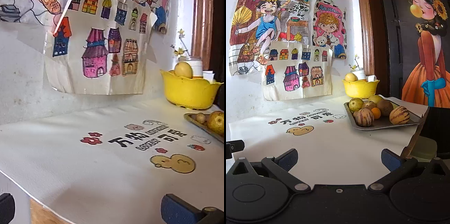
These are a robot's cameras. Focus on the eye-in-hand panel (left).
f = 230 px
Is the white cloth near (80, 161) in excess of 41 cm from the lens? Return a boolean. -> false
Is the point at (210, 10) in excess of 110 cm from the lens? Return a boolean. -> false
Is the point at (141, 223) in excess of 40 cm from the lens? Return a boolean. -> false
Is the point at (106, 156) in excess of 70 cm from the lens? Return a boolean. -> false
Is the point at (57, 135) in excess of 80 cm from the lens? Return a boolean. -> false
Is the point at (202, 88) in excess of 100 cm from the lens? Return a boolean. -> false
